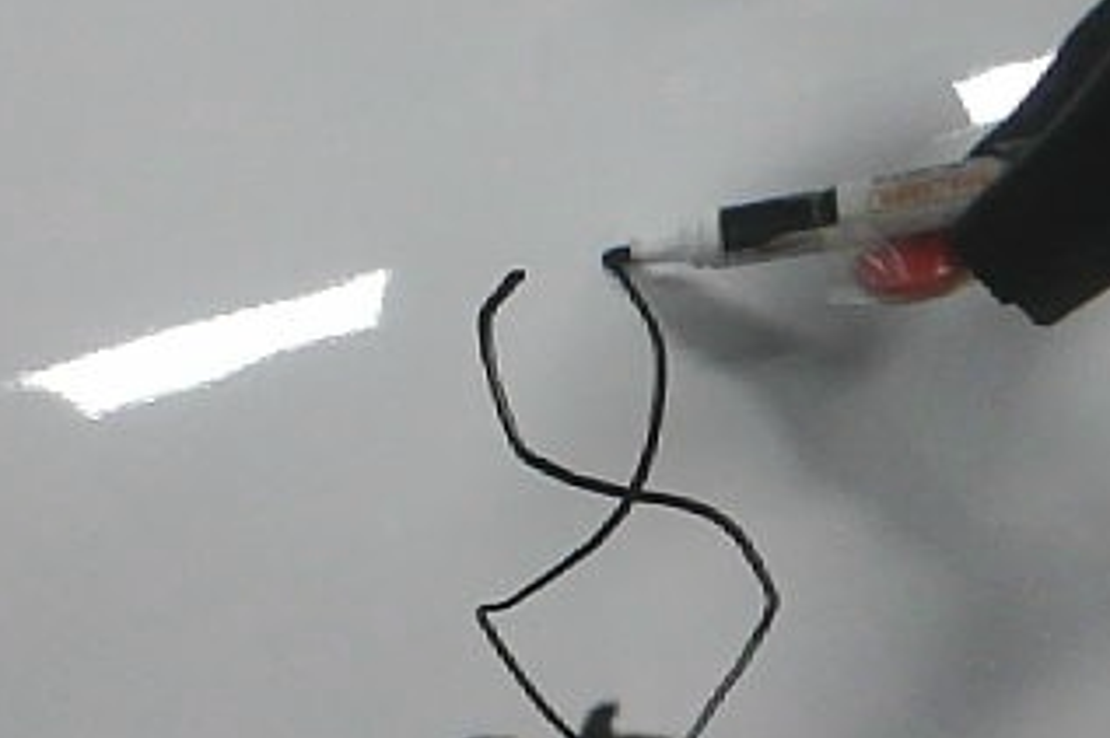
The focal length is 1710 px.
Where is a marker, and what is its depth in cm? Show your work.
Position in the image: (859, 215)
Edges: (607, 264), (981, 189)
Size in pixels = sqrt((981 - 607)**2 + (264 - 189)**2) = 381 px
Real size ~ 9.1 cm
Depth = focal length * real size / size in pixels = 1710 * 9.1 / 381 = 40.8 cm
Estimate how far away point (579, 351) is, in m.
0.416
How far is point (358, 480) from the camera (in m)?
0.391
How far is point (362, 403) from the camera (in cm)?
39.3
